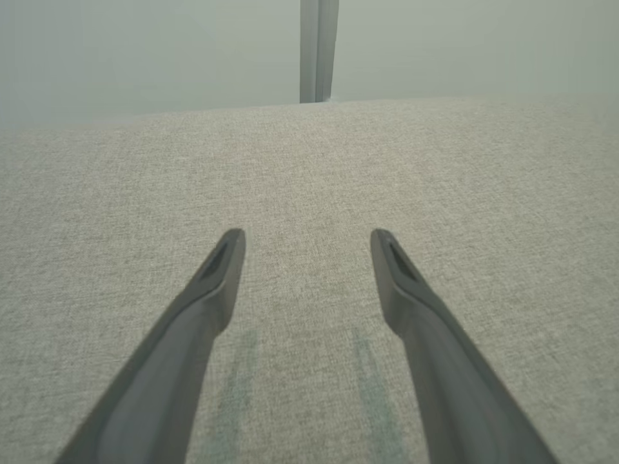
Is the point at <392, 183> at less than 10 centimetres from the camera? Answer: No
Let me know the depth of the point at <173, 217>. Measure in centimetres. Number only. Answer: 17.7
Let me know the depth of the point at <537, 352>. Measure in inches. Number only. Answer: 5.3
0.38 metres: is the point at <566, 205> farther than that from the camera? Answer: No
